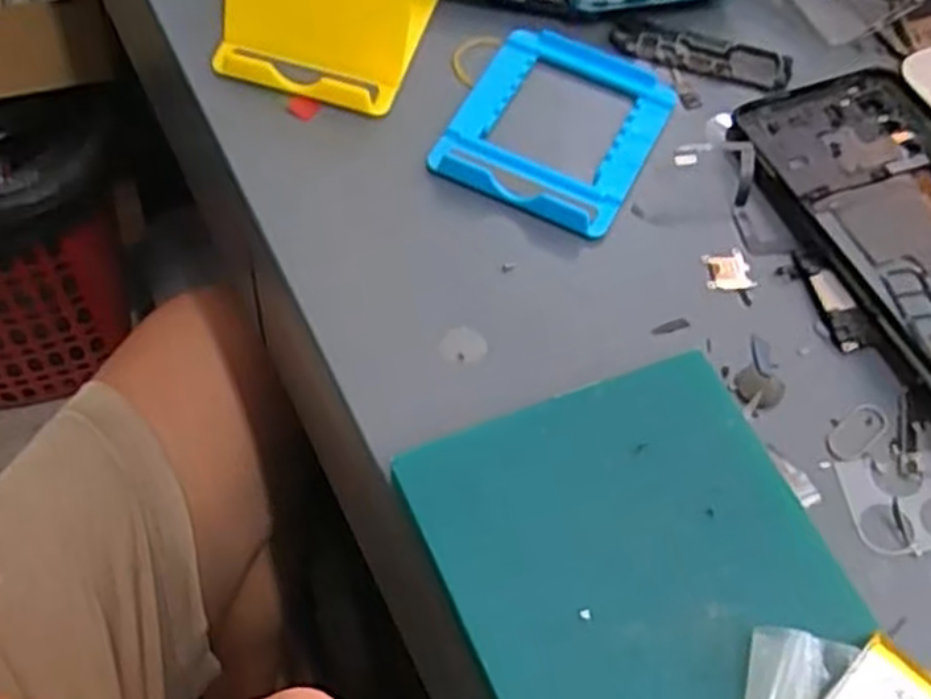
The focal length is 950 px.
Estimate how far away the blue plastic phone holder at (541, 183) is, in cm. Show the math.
Edges: (470, 90), (645, 165)
Physical span: about 7.1 cm
Span in the image = sqrt((645 - 470)^2 + (165 - 90)^2) = 190 px
Depth = focal length * physical span / span in the image = 950 * 7.1 / 190 = 35.5 cm
